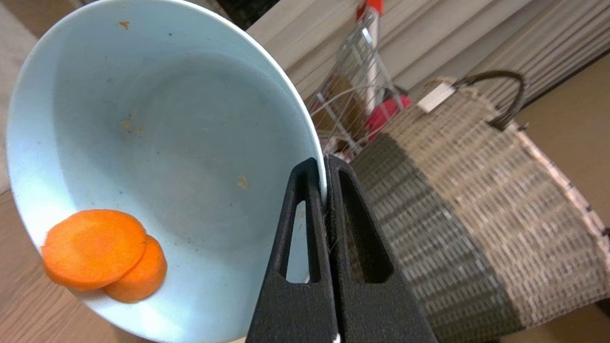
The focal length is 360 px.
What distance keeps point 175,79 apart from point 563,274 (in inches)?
21.08

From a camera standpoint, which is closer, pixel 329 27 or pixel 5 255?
pixel 5 255

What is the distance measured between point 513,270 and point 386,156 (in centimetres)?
23.7

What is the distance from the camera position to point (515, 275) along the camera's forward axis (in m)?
0.493

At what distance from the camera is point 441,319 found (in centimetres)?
53.8

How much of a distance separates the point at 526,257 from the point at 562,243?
4.6 cm

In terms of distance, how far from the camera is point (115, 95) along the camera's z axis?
233 millimetres

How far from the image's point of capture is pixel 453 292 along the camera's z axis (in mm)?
522

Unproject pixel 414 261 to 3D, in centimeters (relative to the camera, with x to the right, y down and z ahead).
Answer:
(16.2, 13.4, 53.5)

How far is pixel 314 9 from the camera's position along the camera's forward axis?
4.911ft

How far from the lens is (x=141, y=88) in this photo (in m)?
0.239

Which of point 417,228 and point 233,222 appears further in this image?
point 417,228

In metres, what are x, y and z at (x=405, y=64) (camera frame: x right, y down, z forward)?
(0.394, -0.423, 1.454)

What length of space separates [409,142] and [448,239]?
6.06 inches

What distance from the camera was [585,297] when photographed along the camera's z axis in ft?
1.608

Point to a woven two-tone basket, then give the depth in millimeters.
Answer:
(482, 216), 500 millimeters

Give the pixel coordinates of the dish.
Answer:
[155, 149]

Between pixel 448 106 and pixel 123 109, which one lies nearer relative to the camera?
pixel 123 109

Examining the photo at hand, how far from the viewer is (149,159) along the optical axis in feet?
0.863
